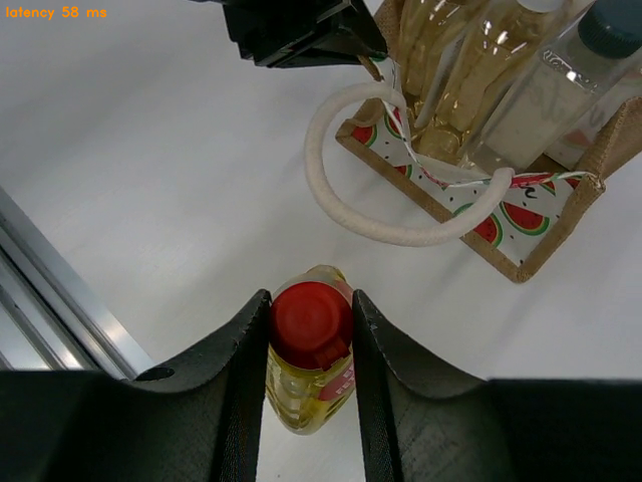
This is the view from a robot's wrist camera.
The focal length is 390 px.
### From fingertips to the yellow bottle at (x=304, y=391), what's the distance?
That's about 1.3 in.

